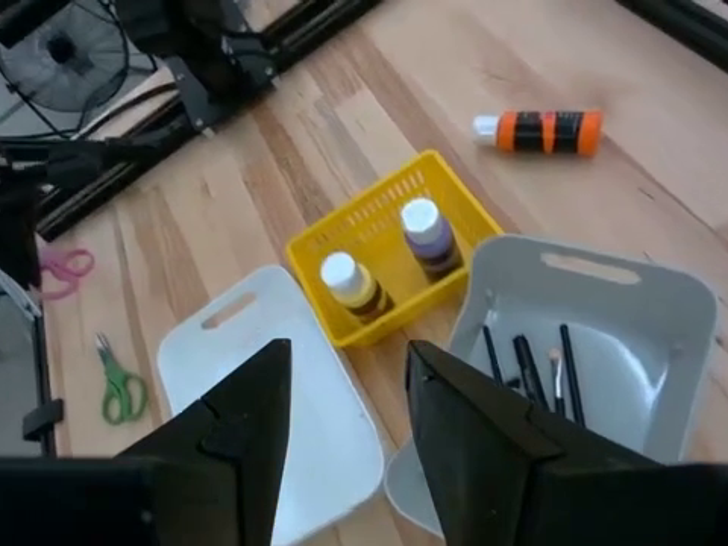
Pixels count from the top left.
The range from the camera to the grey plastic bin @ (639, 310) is 33 cm.
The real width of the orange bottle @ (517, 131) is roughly 3 cm.
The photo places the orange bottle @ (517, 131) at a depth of 42 cm.
